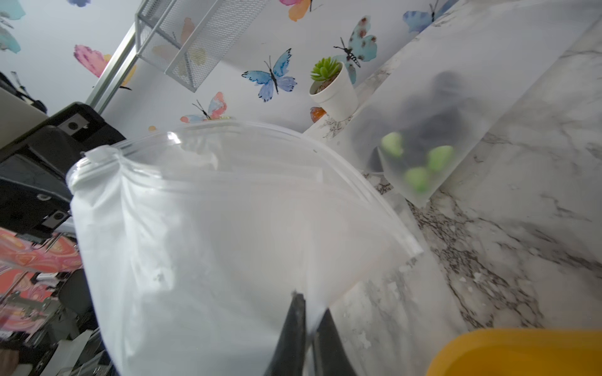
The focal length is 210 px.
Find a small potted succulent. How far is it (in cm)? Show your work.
Position in the image: (331, 90)
Endpoints: (312, 99), (350, 80)
Apparent size = sqrt((350 - 312)^2 + (99 - 80)^2) = 42 px
Physical size: about 8.3 cm
Distance from the camera = focal length * physical size / apparent size = 210 * 8.3 / 42 = 41.5 cm
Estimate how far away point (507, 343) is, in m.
0.117
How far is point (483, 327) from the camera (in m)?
0.174
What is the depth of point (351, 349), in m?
0.229
